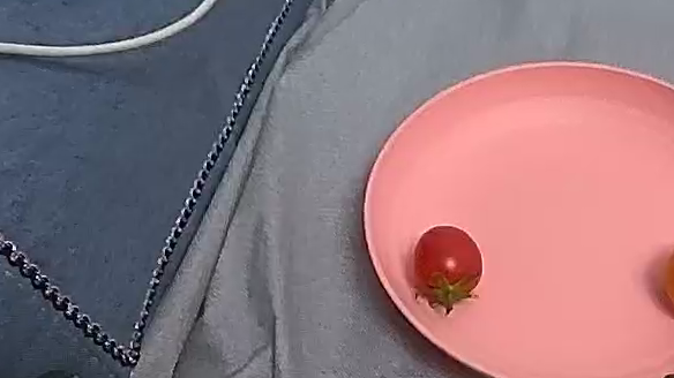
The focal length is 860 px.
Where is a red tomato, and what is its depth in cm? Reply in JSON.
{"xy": [444, 254], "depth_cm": 36.9}
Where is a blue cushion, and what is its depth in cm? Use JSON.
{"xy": [22, 206], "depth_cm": 27.8}
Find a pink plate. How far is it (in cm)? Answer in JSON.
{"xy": [573, 175], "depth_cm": 41.9}
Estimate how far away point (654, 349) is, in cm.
35.0
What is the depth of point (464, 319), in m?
0.37
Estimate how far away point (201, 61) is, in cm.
38.9
